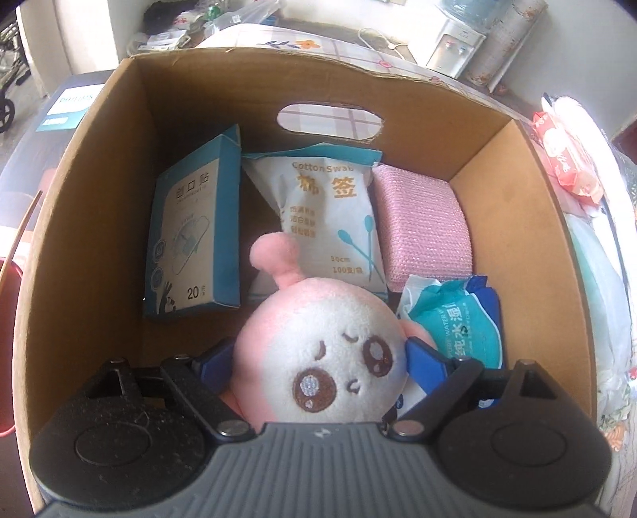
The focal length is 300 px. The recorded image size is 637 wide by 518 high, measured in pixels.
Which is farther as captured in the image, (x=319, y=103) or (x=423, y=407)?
(x=319, y=103)

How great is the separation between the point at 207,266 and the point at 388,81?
0.165 metres

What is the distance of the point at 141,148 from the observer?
16.5 centimetres

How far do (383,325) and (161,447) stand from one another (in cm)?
9.9

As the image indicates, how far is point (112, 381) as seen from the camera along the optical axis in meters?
0.078

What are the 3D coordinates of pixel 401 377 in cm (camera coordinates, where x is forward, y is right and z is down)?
(12.5, 3.6, 4.8)

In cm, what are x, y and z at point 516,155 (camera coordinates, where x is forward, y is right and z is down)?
(18.0, 14.9, -8.9)

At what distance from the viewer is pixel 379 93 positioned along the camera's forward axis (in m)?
0.179

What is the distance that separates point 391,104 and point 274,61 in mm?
90

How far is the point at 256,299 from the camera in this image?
17.3cm

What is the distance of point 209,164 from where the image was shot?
0.555 feet

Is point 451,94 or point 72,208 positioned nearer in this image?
point 72,208

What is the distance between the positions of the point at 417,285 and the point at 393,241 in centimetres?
3.8

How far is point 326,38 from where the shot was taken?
0.368m

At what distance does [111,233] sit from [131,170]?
0.047 meters

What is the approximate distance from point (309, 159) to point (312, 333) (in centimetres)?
13.8

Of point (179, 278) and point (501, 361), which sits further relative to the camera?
point (501, 361)

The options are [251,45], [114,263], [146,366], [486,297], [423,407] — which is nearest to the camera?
[423,407]

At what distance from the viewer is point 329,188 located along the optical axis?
0.205 meters

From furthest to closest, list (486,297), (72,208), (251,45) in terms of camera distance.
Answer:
1. (251,45)
2. (486,297)
3. (72,208)

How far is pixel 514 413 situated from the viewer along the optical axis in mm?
57

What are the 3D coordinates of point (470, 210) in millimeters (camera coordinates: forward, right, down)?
(235, 131, -54)

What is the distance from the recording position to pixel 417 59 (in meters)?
1.335
